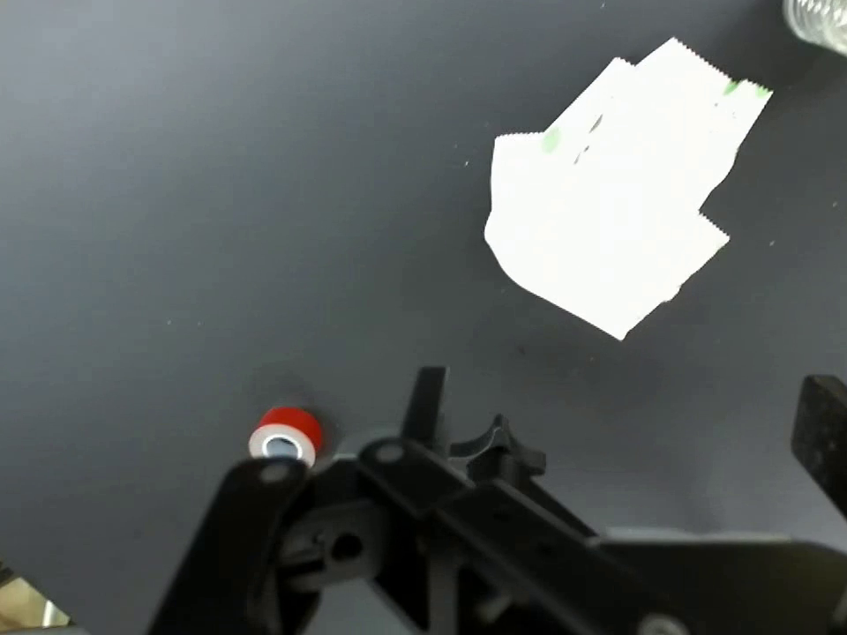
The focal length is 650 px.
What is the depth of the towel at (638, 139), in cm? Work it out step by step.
Physical size ≈ 18.6 cm
Opposite edges: (550, 302), (688, 50)
Apparent size = sqrt((688 - 550)^2 + (302 - 50)^2) = 287 px
Distance = focal length * physical size / apparent size = 650 * 18.6 / 287 = 42.1 cm
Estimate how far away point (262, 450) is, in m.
0.51
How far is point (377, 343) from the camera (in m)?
0.49
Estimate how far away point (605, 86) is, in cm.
39.8
